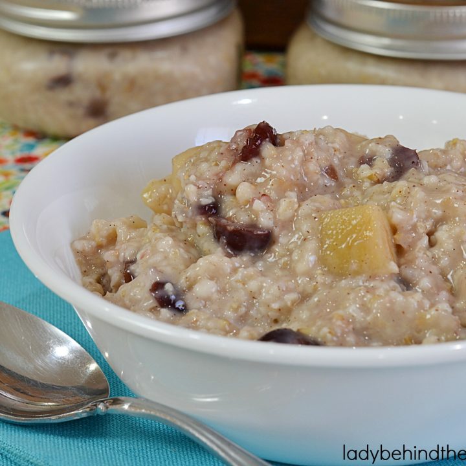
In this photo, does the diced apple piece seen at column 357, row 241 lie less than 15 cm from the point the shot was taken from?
nope
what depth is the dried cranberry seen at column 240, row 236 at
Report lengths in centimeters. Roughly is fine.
26 cm
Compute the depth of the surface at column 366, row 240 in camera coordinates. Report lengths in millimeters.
247 mm
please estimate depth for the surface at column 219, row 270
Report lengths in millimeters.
254 mm
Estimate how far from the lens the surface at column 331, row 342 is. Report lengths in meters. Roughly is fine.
0.23 m
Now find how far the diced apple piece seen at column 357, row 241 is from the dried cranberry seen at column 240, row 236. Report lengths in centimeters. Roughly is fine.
3 cm
